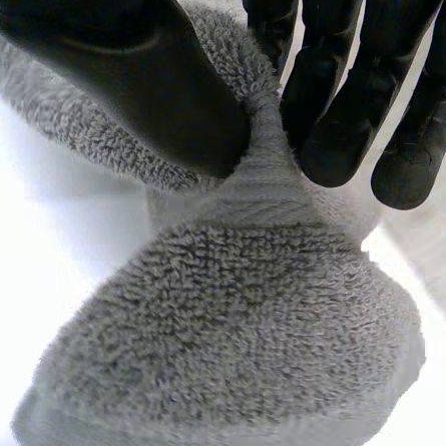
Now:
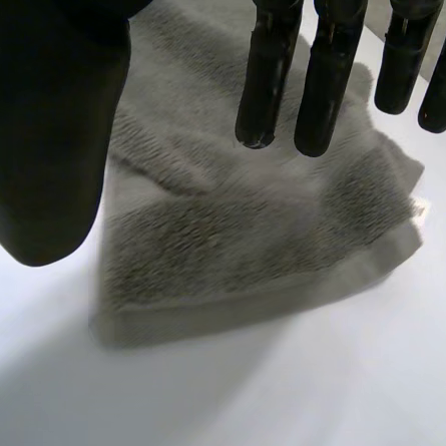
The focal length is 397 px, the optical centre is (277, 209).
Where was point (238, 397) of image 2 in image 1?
out of view
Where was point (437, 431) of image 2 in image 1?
out of view
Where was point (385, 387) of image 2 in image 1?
out of view
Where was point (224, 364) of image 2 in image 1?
out of view
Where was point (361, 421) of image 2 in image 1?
out of view
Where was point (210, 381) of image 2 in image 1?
out of view
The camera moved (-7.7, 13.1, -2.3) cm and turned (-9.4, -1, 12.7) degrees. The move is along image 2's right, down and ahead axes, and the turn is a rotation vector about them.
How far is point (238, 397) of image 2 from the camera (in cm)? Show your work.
In image 1: out of view, so can't triangulate
Depth ≈ 18.7 cm
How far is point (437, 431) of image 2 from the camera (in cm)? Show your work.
In image 1: out of view, so can't triangulate
Depth ≈ 22.7 cm
